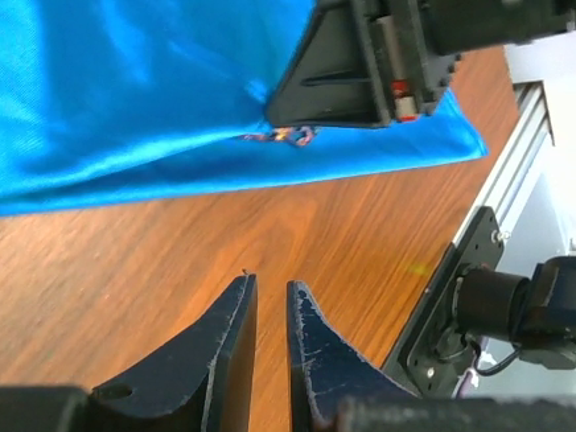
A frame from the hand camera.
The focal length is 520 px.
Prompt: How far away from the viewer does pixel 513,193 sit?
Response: Approx. 59.1 centimeters.

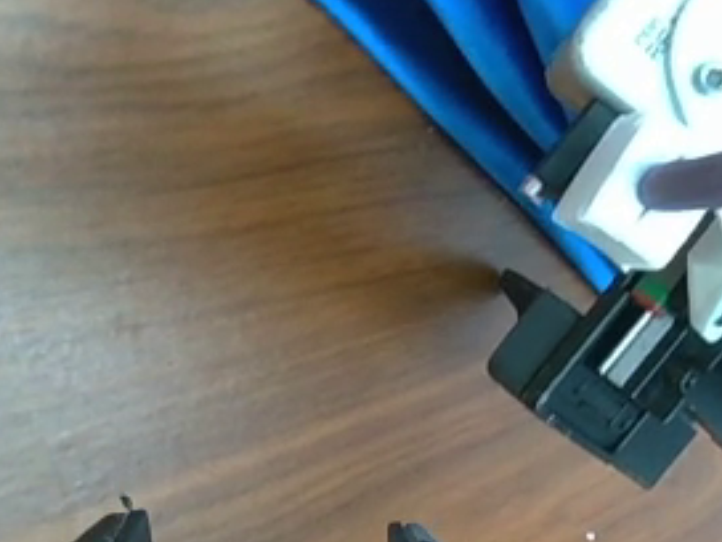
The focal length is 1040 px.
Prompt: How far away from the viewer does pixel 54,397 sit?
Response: Approx. 24.6 centimeters.

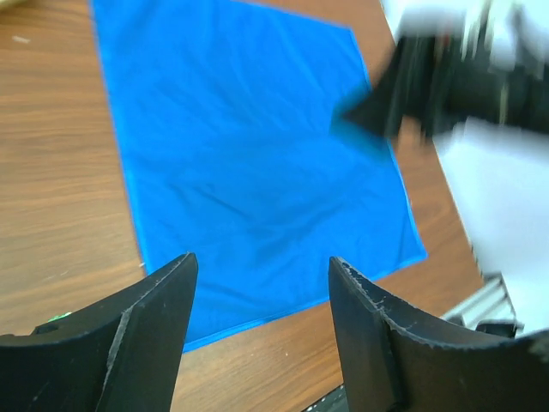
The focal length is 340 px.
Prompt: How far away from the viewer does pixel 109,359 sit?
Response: Approx. 7.2 centimeters.

